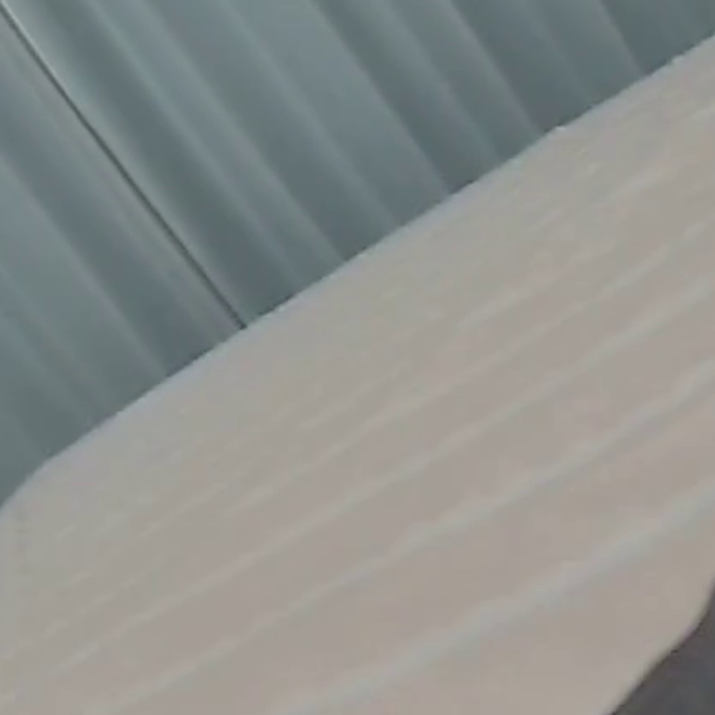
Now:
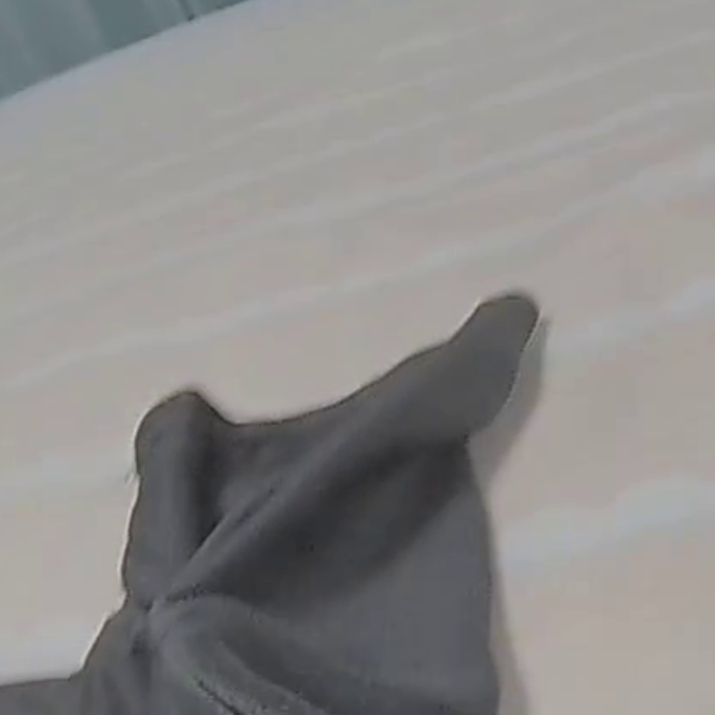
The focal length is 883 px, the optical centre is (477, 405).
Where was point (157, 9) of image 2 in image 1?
[206, 323]
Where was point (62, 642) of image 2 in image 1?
out of view
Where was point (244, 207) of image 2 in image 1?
[383, 521]
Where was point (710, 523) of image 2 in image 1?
out of view
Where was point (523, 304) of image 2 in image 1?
out of view
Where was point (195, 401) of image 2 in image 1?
out of view
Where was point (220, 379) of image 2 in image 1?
out of view
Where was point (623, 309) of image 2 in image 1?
out of view
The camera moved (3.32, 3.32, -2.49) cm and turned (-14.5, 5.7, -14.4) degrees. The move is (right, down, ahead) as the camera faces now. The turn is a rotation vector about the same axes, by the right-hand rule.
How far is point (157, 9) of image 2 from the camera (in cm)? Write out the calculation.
Match in image 1: (206, 323)
Lens distortion: too large to triangulate
Depth by eye ~ 137.3 cm
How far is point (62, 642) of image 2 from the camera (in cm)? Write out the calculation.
Match in image 1: out of view, so can't triangulate
Depth by eye ~ 22.7 cm
